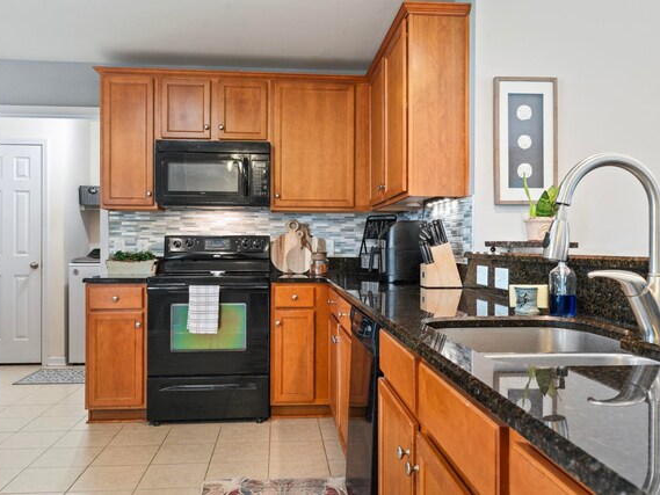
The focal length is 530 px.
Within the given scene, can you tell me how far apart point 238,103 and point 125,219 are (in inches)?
45.4

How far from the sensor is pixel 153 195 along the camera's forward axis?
3.46 meters

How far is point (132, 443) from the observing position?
114 inches

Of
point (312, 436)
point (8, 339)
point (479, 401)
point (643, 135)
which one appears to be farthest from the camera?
point (8, 339)

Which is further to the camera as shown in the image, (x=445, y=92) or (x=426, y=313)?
(x=445, y=92)

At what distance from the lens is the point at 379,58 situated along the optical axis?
3.12 m

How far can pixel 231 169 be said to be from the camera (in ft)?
11.4

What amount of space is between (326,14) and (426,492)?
261 centimetres

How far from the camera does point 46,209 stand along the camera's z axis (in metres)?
4.77

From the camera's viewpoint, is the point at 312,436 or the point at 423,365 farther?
the point at 312,436

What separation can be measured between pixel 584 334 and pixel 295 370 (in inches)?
84.9

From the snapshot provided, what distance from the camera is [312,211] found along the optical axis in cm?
369

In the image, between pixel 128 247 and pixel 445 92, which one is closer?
pixel 445 92

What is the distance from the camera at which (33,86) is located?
12.2 feet

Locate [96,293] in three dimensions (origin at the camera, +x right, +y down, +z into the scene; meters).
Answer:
(-1.40, 0.28, 3.18)

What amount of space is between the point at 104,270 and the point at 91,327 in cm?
54

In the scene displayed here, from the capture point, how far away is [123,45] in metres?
3.43

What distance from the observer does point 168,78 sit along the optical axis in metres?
3.45

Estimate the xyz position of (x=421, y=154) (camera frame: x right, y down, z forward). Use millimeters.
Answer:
(441, -446, 2523)

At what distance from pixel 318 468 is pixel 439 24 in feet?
7.26

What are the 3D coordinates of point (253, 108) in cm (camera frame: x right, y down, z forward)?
(-51, -93, 353)

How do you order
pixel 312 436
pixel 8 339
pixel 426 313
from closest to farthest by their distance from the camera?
pixel 426 313 < pixel 312 436 < pixel 8 339

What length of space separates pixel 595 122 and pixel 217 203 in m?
2.25
